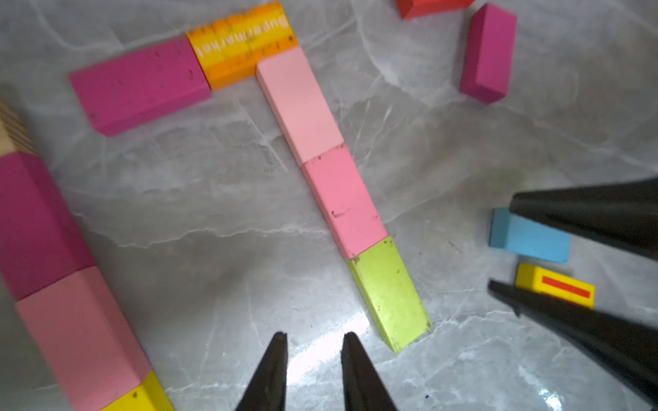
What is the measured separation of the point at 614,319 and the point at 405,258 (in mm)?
101

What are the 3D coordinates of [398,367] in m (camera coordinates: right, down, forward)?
(0.045, 0.101, 0.175)

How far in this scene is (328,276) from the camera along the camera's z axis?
0.540ft

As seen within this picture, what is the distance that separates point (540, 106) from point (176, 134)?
0.274 m

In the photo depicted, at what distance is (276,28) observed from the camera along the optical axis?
0.148m

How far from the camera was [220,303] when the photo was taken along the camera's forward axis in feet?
0.479

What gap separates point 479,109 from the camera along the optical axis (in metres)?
0.204

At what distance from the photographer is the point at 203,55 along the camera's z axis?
0.136 metres

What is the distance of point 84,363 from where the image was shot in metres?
0.114

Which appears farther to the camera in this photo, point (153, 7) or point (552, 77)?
point (552, 77)

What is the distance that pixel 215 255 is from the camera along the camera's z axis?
0.481 ft

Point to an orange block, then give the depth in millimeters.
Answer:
(242, 43), 142 millimeters

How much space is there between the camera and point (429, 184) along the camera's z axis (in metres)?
0.189

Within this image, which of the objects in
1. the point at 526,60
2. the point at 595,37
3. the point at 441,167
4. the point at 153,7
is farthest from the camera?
the point at 595,37

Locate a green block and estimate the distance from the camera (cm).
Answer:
[389, 292], 15.9 cm

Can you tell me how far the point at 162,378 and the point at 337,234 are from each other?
122mm

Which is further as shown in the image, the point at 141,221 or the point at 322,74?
the point at 322,74

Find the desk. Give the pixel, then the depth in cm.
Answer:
[194,215], 14.4 cm

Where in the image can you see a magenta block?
(139,82)

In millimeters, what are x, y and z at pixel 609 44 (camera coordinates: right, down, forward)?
(253, -137, 247)

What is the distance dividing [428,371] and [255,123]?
19.3 centimetres
